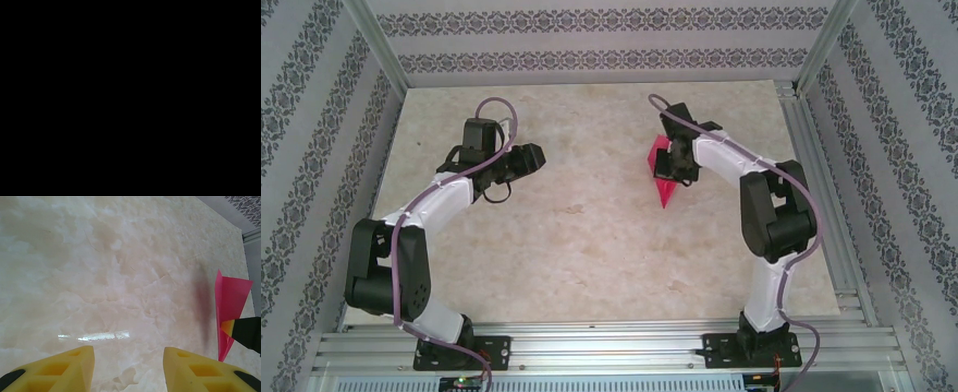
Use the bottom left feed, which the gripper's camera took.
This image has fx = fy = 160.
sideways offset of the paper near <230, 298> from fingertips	20.4cm right.
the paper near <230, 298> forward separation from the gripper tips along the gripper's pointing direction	21.6cm.
